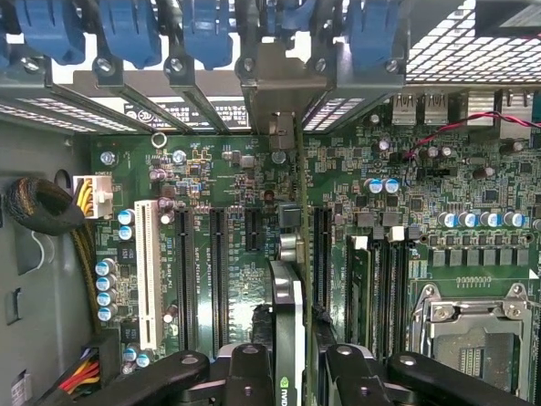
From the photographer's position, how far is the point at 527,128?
0.607 feet

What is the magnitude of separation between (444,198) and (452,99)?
5.8 centimetres

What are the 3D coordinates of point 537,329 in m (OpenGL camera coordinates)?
(0.169, -0.080, -0.222)

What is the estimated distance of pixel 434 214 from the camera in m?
0.22

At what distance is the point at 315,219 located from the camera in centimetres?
21.2

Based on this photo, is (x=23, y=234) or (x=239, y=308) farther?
(x=239, y=308)

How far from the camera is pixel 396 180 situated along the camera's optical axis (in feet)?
0.70

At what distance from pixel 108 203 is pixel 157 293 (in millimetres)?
59

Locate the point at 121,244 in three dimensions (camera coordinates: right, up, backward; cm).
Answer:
(-8.8, -2.4, -21.1)

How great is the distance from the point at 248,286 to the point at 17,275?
11.7 centimetres

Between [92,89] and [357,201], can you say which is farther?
[357,201]

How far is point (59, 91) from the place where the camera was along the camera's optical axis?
0.11m

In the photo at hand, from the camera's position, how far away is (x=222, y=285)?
0.22 metres

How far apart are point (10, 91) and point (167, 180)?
109mm

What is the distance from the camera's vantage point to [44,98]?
117 millimetres

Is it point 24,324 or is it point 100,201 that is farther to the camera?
point 100,201

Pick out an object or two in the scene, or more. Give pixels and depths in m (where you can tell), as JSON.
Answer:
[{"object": "gpu", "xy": [287, 343]}, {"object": "motherboard", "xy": [421, 179], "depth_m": 0.214}]

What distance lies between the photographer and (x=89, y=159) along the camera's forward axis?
0.21 metres
